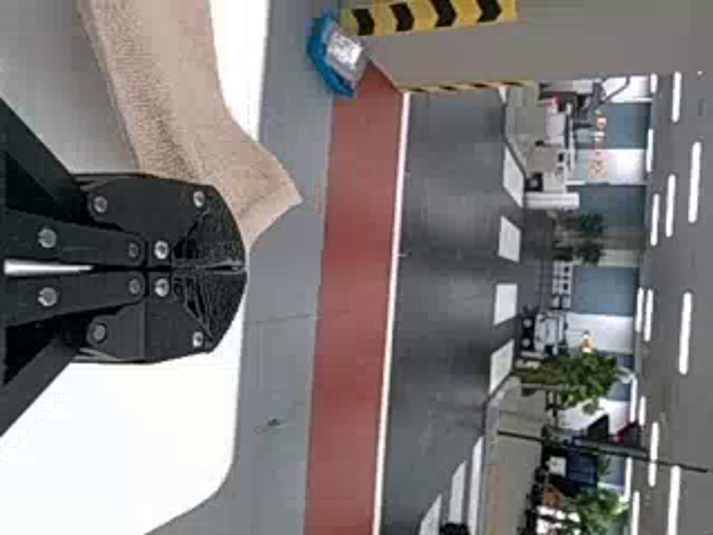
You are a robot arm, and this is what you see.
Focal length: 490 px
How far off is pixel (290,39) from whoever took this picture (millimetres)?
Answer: about 1926 millimetres
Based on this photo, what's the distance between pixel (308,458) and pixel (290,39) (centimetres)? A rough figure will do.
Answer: about 182 centimetres
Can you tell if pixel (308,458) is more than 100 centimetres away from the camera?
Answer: yes
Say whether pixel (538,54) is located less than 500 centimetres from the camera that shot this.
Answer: yes
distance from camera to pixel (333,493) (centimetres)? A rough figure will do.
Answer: about 256 centimetres
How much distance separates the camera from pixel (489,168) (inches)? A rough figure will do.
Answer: about 215 inches
